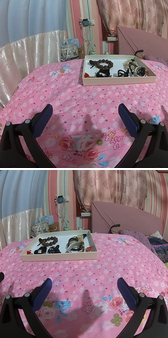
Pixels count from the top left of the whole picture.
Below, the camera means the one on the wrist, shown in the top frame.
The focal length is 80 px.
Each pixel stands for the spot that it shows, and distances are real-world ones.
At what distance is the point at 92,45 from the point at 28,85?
113.2 cm

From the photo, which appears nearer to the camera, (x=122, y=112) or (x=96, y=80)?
(x=122, y=112)

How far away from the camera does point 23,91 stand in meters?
0.288

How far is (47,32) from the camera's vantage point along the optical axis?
0.535 m

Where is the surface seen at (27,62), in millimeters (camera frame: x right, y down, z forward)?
(-369, -134, 409)

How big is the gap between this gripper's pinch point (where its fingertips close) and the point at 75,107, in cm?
10.2

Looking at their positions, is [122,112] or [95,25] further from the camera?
[95,25]

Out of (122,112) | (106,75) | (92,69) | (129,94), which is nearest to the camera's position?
(122,112)

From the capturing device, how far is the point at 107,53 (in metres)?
1.159

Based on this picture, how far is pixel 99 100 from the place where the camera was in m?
0.236

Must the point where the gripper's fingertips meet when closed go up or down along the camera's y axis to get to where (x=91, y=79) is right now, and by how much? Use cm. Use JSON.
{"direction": "up", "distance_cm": 4.8}

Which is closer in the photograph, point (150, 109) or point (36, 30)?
point (150, 109)

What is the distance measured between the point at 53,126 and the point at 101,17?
135.9 centimetres

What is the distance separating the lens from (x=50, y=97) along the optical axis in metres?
0.262

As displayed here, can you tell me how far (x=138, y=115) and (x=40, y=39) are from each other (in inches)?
27.66

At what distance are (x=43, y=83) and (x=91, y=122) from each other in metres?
0.251

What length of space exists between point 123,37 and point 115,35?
151 millimetres

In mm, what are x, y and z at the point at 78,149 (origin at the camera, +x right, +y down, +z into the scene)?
(-11, 139, 129)

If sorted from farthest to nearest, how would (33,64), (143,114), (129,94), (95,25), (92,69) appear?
1. (95,25)
2. (33,64)
3. (92,69)
4. (129,94)
5. (143,114)

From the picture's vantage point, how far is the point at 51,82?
315mm

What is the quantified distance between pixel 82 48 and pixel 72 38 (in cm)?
27.0

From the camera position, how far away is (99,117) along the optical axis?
0.188m

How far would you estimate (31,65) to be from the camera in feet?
1.518

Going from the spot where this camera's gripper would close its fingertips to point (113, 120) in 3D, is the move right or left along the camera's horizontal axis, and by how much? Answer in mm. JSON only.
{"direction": "right", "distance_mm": 73}

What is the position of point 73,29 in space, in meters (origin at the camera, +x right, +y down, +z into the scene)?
(-0.165, -0.843, 1.026)

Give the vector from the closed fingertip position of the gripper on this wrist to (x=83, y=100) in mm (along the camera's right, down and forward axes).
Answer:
(-2, 18, 110)

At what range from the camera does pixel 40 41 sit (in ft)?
1.577
